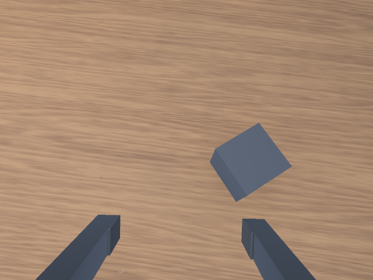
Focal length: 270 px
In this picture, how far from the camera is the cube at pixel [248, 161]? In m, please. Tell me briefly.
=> Measured from the camera, the cube at pixel [248, 161] is 0.129m away.
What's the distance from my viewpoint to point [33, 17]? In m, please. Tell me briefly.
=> Measured from the camera, point [33, 17] is 0.188m away.
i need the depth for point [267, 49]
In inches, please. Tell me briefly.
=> The distance between the lens and point [267, 49] is 7.2in.
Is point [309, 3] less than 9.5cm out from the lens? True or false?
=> false
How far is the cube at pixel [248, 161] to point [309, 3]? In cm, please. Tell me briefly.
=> The cube at pixel [248, 161] and point [309, 3] sit about 14.4cm from each other.
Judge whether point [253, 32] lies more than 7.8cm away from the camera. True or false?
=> true
